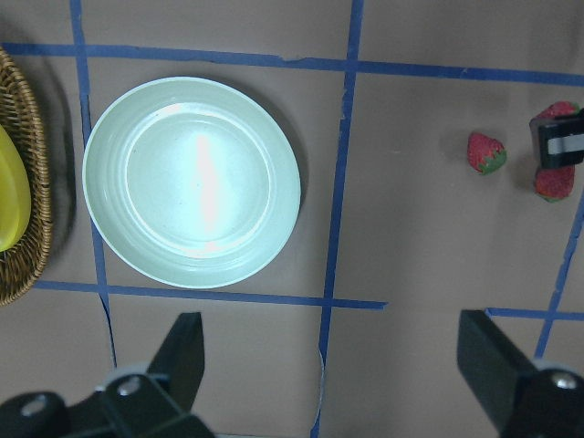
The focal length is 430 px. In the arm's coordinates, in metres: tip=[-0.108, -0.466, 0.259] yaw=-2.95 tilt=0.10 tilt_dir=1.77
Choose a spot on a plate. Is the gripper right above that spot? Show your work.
Plate: at (192, 178)
Where the gripper would land: (316, 174)
Gap right in the image ~ -0.117 m
Gap up in the image ~ 0.000 m
Image right, in the arm's axes = (cos(yaw), sin(yaw)) = (cos(-2.95), sin(-2.95)) = (-0.982, -0.190)
Image up, in the arm's axes = (-sin(yaw), cos(yaw)) = (0.190, -0.982)
Move = gap right * image right + gap up * image up = -0.117 * (-0.982, -0.190) + 0.000 * (0.190, -0.982) = (0.115, 0.022) m
New position = tip + move = (-0.108, -0.466) + (0.115, 0.022) = (0.007, -0.444) m
Length of the move = sqrt(0.115**2 + 0.022**2) = 0.117 m
Lined up (within 0.02 m)? 0.117 >= 0.02, so no
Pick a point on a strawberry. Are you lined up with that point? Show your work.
Strawberry: at (485, 151)
Where the gripper would land: (316, 174)
Gap right in the image ~ 0.147 m
Gap up in the image ~ 0.024 m
Image right, in the arm's axes = (cos(yaw), sin(yaw)) = (cos(-2.95), sin(-2.95)) = (-0.982, -0.190)
Image up, in the arm's axes = (-sin(yaw), cos(yaw)) = (0.190, -0.982)
Move = gap right * image right + gap up * image up = 0.147 * (-0.982, -0.190) + 0.024 * (0.190, -0.982) = (-0.140, -0.051) m
New position = tip + move = (-0.108, -0.466) + (-0.140, -0.051) = (-0.248, -0.517) m
Length of the move = sqrt((-0.140)**2 + (-0.051)**2) = 0.149 m
Lined up (within 0.02 m)? 0.149 >= 0.02, so no
